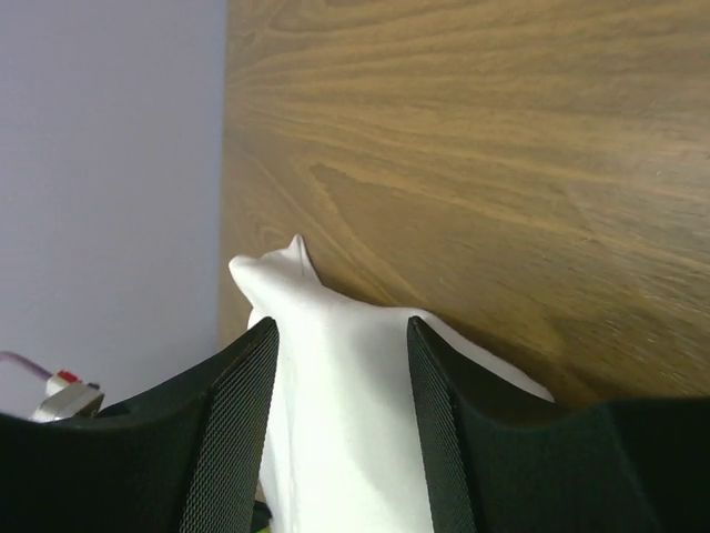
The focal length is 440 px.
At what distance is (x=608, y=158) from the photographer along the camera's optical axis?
8.7 centimetres

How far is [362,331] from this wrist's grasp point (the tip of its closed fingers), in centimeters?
2.0

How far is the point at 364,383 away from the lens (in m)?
0.167

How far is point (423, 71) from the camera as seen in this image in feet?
0.471

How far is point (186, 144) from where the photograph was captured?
0.603m

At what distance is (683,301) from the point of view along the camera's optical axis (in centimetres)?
7.6

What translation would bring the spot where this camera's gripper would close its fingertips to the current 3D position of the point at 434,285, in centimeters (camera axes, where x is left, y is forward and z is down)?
(-3.1, -0.5, -1.4)

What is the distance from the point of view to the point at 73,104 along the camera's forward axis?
536 mm

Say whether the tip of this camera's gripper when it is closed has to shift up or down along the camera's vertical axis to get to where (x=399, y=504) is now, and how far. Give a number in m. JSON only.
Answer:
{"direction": "down", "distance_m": 0.064}

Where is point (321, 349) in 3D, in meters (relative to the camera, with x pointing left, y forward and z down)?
(0.016, 0.185, 0.034)

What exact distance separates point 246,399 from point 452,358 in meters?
0.052

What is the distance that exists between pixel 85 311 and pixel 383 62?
0.642m

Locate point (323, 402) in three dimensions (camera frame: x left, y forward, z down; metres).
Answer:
(0.015, 0.190, 0.058)

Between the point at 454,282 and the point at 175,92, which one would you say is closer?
the point at 454,282

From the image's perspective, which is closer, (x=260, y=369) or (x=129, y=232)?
(x=260, y=369)

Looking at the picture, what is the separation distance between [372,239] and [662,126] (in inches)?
4.61

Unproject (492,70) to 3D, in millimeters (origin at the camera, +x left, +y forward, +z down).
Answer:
(-36, 115, -53)

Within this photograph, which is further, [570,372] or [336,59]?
[336,59]

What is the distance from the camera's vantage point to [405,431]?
15.4 centimetres

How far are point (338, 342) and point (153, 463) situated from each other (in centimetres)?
11.6

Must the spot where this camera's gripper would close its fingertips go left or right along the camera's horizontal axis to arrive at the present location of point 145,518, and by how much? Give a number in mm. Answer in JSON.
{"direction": "left", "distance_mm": 25}

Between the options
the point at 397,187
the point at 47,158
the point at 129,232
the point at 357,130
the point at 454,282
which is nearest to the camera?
the point at 454,282

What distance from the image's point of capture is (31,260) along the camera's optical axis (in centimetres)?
58.4

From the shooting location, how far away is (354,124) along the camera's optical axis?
19.3 cm

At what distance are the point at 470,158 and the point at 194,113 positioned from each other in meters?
0.562

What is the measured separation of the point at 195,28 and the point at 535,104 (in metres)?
0.585

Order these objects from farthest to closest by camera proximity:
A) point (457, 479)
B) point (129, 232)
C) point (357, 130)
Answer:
point (129, 232), point (357, 130), point (457, 479)
